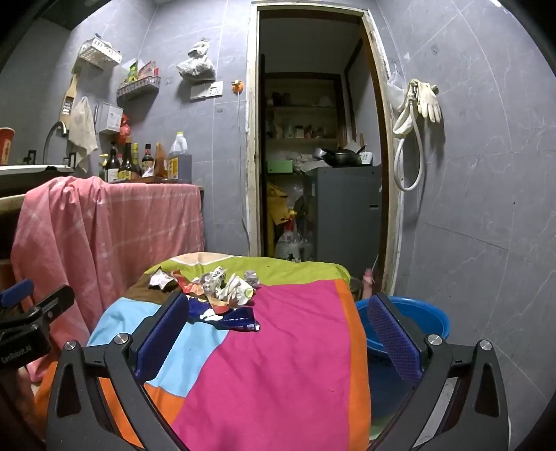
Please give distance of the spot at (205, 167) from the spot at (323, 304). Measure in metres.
~0.834 metres.

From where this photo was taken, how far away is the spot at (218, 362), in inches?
~8.3 inches.

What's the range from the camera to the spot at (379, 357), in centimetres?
~32.3 centimetres.

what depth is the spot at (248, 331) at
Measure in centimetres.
~28.3 centimetres.

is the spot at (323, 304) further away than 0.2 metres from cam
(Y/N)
Y.

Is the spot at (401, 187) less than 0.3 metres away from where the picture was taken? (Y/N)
N.

